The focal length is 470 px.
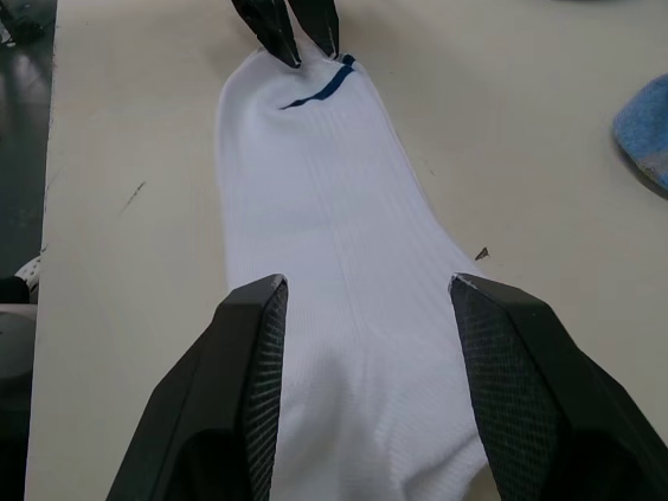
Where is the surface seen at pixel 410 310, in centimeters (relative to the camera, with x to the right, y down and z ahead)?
(2.7, 2.1, 16.4)

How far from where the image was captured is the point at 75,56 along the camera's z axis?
0.958 ft

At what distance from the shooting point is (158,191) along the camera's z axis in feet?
0.696

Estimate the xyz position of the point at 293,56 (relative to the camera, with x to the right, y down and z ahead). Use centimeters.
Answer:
(-2.2, -10.2, 24.1)

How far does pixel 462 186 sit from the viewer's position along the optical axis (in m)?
0.201

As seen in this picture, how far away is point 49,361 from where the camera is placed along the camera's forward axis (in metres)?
0.165

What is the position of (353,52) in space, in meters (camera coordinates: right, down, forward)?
(0.011, -0.115, 0.267)

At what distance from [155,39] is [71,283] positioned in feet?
0.606

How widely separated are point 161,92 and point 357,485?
0.737 feet

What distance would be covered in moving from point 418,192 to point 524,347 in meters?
0.136

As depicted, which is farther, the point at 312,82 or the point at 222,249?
the point at 312,82

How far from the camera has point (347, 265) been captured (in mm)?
178

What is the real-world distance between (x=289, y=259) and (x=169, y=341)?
0.053m

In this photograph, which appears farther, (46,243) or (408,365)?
(46,243)

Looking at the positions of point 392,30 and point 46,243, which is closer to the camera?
point 46,243

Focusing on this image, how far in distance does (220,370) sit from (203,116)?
0.666 ft

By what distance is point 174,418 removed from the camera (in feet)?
0.200

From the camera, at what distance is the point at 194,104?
9.78 inches

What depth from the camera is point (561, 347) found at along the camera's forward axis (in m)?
0.067

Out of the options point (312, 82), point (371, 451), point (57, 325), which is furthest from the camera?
point (312, 82)

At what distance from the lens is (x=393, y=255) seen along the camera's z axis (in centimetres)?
17.9

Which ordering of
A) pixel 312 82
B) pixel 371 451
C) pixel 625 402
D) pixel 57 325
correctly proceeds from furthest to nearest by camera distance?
pixel 312 82 > pixel 57 325 > pixel 371 451 > pixel 625 402

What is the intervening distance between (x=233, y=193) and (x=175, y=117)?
0.069 meters
